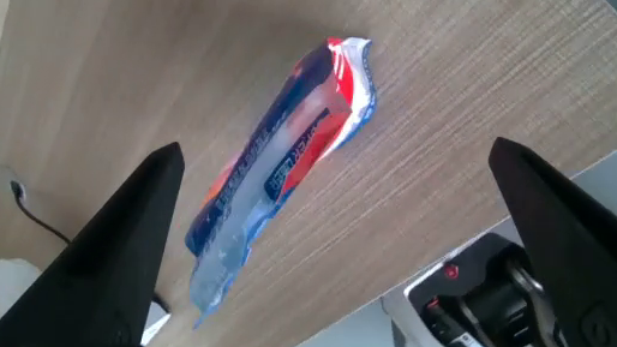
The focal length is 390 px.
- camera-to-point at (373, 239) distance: 321 millimetres
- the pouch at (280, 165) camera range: 176 millimetres
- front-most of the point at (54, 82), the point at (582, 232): the point at (582, 232)
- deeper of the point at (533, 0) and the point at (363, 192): the point at (363, 192)
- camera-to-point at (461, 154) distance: 274 millimetres
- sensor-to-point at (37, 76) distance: 444 millimetres
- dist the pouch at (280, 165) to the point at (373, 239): 169 millimetres
